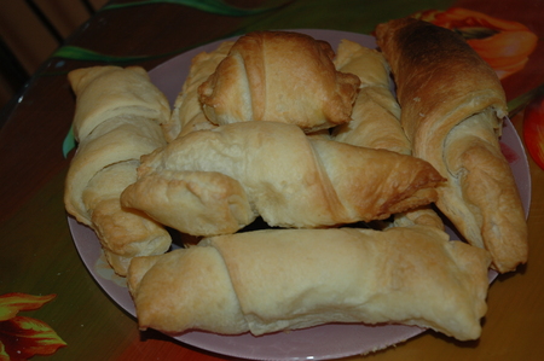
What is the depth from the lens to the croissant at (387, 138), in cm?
56.0
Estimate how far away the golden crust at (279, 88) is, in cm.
54.2
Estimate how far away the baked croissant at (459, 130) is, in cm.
55.0
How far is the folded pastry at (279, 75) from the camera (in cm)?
54.2
